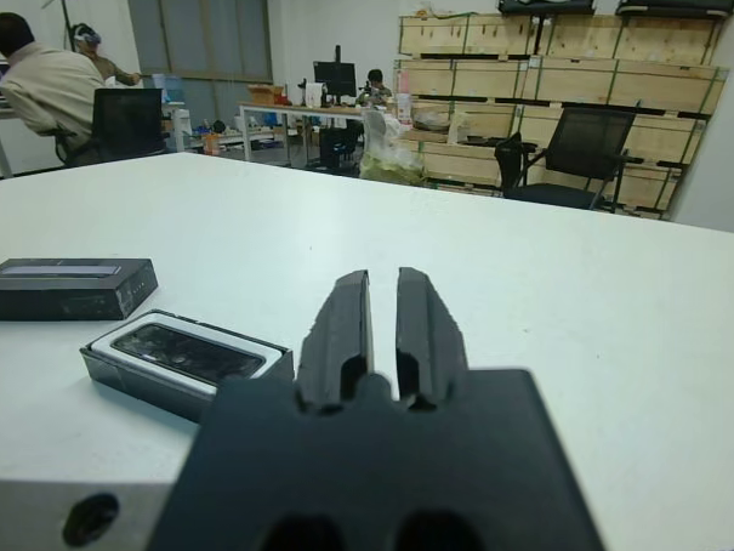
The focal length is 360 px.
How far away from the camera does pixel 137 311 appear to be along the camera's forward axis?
278mm

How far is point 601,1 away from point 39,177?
2864 millimetres

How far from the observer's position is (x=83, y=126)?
71.26 inches

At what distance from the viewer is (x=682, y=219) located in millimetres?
1973

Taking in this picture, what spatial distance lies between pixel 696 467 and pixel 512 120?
8.427ft

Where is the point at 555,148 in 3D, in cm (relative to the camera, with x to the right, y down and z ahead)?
(108.9, -73.3, 207.1)

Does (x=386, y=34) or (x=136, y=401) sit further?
(x=386, y=34)

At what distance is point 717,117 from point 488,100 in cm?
123.6

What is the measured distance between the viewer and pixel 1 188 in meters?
0.616

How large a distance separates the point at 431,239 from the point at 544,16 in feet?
8.100

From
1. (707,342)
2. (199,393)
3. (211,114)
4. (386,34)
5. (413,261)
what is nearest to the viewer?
(199,393)

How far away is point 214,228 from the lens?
45.4 cm

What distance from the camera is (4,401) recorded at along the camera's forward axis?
19.4 centimetres

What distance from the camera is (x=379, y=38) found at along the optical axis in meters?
3.834

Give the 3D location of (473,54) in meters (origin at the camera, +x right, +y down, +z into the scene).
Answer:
(0.692, -1.430, 2.364)

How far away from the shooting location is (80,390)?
8.03 inches

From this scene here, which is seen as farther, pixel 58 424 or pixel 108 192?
pixel 108 192

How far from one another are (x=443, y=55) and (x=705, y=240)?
8.088 feet

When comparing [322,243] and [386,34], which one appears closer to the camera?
[322,243]

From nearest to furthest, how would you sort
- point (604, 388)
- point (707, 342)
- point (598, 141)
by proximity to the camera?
point (604, 388) < point (707, 342) < point (598, 141)

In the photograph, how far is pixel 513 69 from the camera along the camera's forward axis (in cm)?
226.0

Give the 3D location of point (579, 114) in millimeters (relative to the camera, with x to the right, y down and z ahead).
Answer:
(1171, -886, 1971)

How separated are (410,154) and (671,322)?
2373mm
